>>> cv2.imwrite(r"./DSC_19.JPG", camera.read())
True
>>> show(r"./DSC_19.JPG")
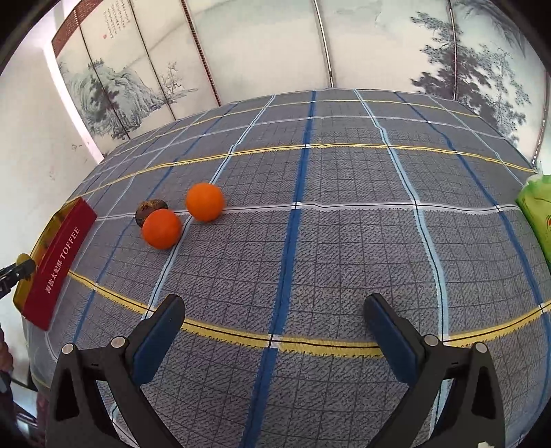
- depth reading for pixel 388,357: 0.07 meters
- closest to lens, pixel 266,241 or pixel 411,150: pixel 266,241
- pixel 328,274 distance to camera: 0.13 meters
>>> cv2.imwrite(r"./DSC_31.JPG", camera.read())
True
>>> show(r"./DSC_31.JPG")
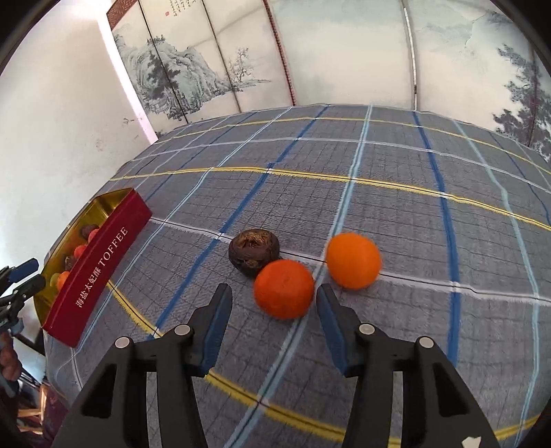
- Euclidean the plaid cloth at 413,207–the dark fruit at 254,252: 0.15 meters
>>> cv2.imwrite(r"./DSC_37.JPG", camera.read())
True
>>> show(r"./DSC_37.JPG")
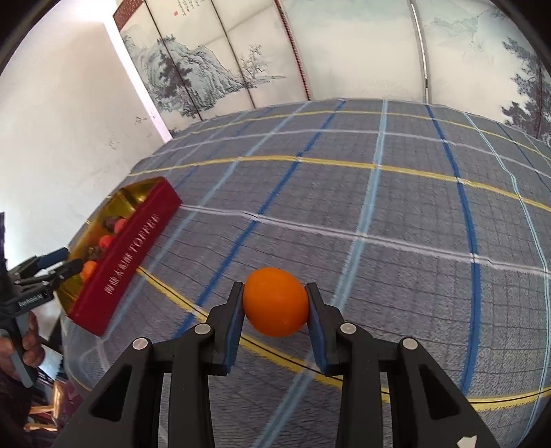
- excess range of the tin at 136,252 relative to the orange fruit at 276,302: 0.12 meters
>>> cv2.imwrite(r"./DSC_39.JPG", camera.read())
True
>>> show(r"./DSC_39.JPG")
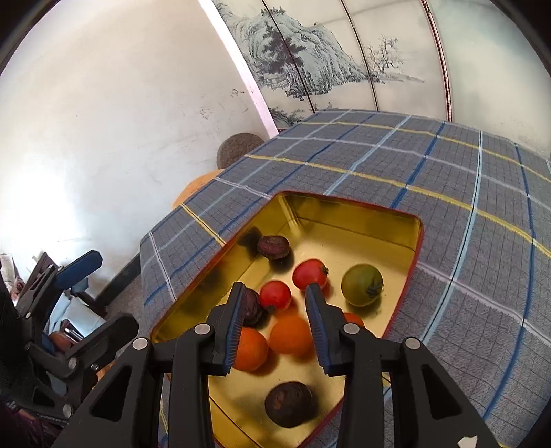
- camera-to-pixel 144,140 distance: 1.20 meters
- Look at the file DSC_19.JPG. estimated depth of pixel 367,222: 0.15 meters
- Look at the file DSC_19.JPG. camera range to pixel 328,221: 0.16 meters
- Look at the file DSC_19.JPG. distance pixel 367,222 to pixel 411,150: 0.14 meters
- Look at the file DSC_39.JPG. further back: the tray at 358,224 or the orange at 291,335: the tray
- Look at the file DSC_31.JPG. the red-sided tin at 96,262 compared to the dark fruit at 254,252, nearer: the dark fruit
